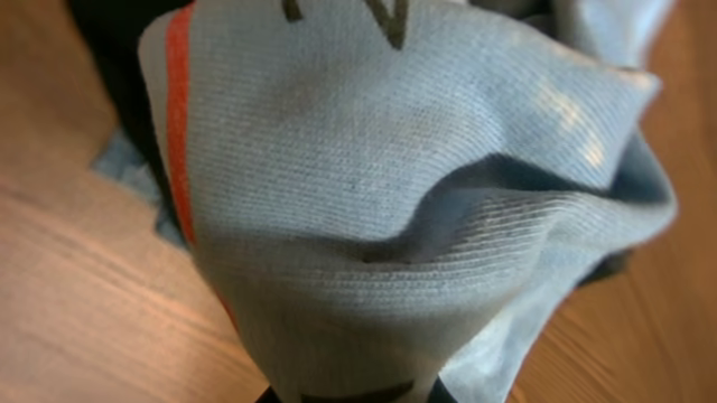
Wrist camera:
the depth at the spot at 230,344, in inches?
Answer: 12.5 inches
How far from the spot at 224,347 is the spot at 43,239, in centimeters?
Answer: 15.9 centimeters
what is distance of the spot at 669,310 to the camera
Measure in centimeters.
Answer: 52.9 centimeters
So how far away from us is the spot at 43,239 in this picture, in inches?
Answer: 9.7 inches
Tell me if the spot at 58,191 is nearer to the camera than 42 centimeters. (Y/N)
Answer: Y
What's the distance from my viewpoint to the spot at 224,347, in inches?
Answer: 12.5 inches
